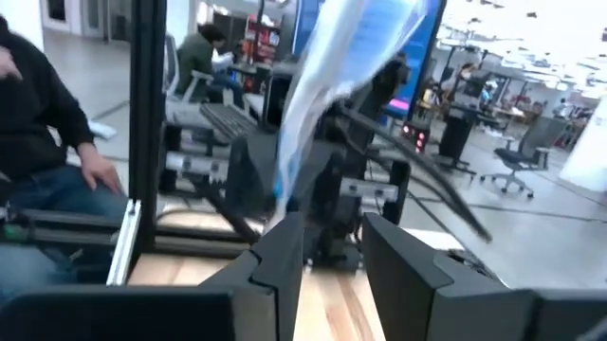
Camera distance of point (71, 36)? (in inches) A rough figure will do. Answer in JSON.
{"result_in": 199}
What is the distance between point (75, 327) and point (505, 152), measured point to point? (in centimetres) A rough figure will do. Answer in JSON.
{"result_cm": 525}
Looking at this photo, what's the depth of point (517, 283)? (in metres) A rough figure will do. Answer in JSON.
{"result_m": 2.35}
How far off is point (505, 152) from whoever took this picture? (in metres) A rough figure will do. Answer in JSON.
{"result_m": 4.37}
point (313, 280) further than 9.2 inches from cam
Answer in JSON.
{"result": true}
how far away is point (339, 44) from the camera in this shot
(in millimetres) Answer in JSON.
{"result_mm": 84}
